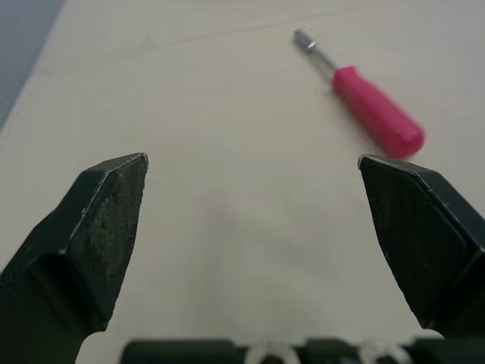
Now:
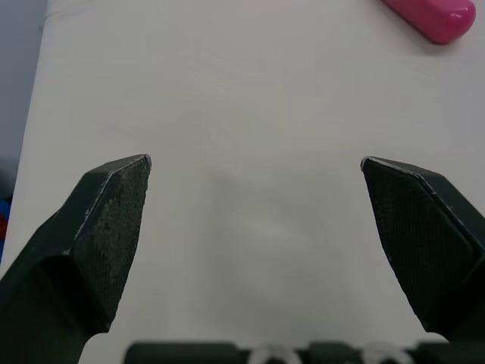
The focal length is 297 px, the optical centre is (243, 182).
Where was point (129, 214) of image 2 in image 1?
on the gripper
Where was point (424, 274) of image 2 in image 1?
on the gripper
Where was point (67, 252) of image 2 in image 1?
on the gripper
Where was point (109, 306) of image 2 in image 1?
on the gripper
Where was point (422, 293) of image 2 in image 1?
on the gripper
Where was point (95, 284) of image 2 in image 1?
on the gripper
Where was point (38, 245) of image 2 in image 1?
on the gripper
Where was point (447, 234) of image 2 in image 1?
on the gripper
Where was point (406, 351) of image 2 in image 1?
on the gripper
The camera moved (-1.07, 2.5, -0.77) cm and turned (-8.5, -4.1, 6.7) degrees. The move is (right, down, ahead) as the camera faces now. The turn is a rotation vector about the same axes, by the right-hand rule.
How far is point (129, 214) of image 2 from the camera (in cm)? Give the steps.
Match in image 1: it moves with the camera, so can't triangulate
Depth ≈ 7.9 cm
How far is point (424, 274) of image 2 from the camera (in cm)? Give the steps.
Match in image 1: it moves with the camera, so can't triangulate
Depth ≈ 6.7 cm
